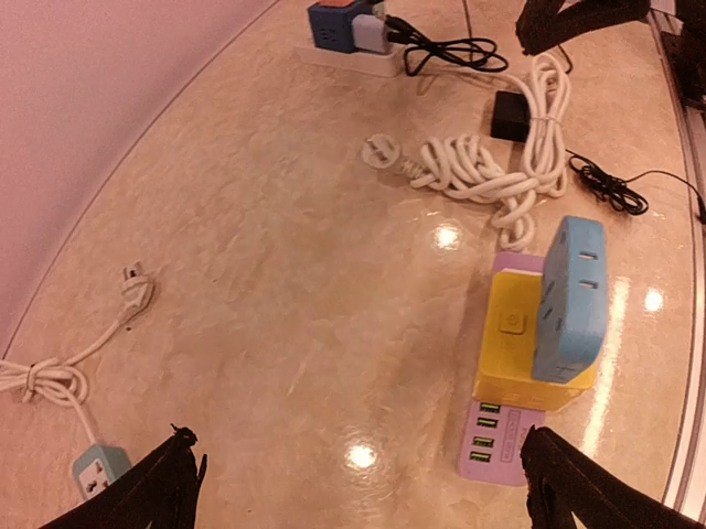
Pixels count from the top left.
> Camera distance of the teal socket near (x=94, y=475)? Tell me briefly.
The range from the camera to the teal socket near (x=94, y=475) is 9.6in.
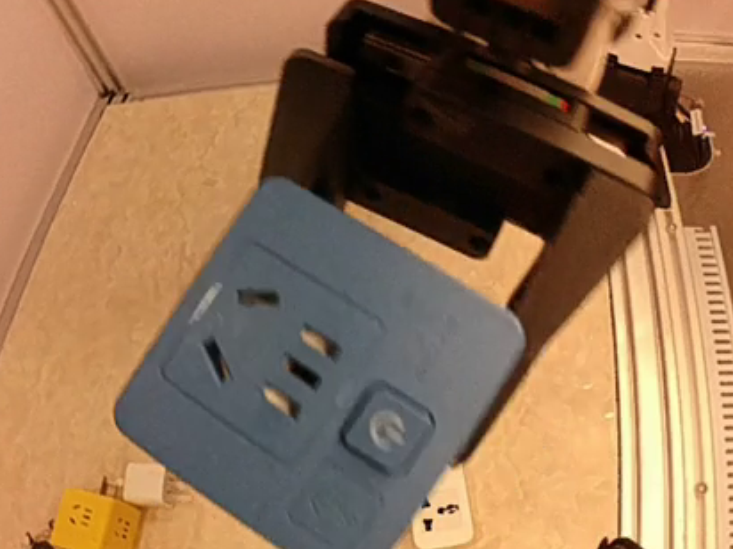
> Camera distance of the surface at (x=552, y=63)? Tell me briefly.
The range from the camera to the surface at (x=552, y=63) is 5.2in.
